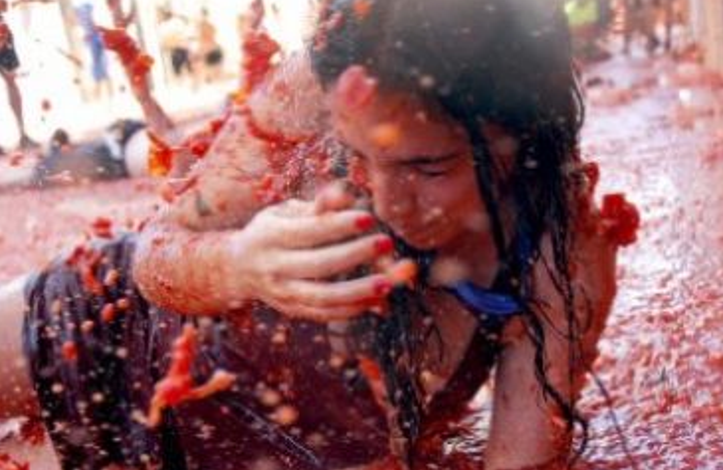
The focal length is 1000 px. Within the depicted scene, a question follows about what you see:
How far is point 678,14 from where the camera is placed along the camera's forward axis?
12.6 meters

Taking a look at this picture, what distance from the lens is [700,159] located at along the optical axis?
4891 millimetres

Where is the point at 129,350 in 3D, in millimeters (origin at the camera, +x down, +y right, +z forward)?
(243, -488, 2140)

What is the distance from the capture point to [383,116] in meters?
1.53

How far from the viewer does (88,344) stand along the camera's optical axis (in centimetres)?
216

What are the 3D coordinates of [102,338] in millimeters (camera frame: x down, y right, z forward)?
(220, -551, 2163)

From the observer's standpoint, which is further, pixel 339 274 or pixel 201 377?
pixel 201 377

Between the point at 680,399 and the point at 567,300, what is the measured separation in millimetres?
554

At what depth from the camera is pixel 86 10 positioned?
16.8 metres

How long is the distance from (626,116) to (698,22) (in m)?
3.06

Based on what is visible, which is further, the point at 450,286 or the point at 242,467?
the point at 242,467

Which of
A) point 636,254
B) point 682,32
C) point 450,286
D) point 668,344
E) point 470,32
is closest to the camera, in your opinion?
point 470,32

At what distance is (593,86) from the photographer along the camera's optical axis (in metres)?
9.12

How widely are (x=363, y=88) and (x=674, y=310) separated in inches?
65.1

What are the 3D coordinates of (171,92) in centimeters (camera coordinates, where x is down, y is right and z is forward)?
(-251, -335, 1824)

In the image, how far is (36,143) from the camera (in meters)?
10.2

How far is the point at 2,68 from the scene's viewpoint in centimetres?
808

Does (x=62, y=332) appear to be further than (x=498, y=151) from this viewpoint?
Yes

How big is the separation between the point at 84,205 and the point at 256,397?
16.3 ft

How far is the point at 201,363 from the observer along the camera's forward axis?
6.81ft

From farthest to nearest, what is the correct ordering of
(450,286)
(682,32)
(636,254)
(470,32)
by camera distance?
(682,32)
(636,254)
(450,286)
(470,32)

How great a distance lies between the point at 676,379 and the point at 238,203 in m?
1.15

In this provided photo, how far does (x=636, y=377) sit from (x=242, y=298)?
114 centimetres
